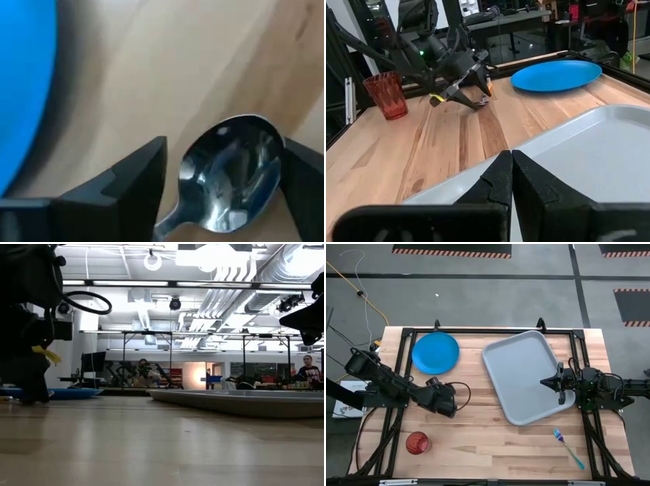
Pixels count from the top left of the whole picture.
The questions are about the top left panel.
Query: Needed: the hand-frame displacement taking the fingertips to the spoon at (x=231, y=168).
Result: right: 0.3 cm / down: 0.4 cm / back: 1.0 cm
